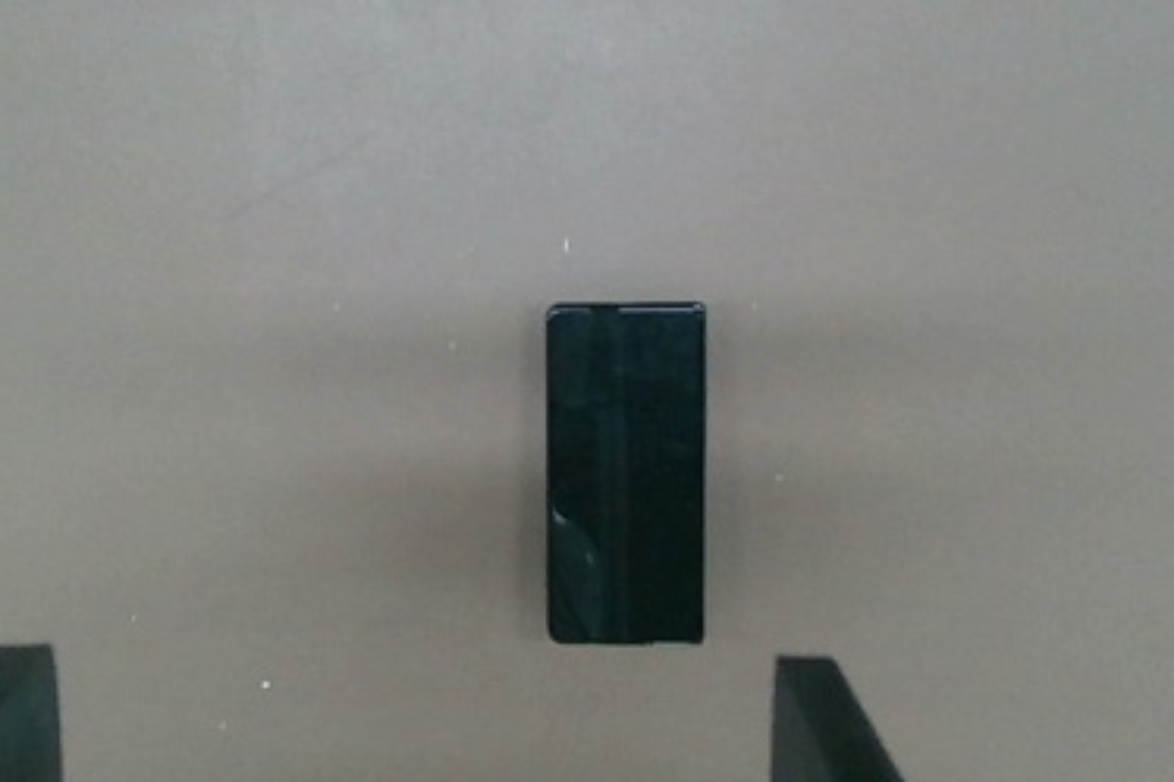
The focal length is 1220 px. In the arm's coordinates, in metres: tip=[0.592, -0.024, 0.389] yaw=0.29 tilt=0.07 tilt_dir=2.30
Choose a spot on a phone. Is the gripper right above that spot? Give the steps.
Phone: pixel (629, 475)
Going straight down, the gripper lands at: (501, 327)
Gap right in the picture ~ 0.056 m
Gap up in the picture ~ -0.067 m
Picture right, in the arm's axes = (cos(yaw), sin(yaw)) = (cos(0.29), sin(0.29)) = (0.958, 0.286)
Picture up, in the arm's axes = (-sin(yaw), cos(yaw)) = (-0.286, 0.958)
Move = gap right * picture right + gap up * picture up = 0.056 * (0.958, 0.286) + (-0.067) * (-0.286, 0.958) = (0.073, -0.048) m
Goal = tip + move = (0.592, -0.024) + (0.073, -0.048) = (0.665, -0.072) m
Length of the move = sqrt(0.073**2 + (-0.048)**2) = 0.087 m
Lined up (within 0.02 m)? 0.087 >= 0.02, so no
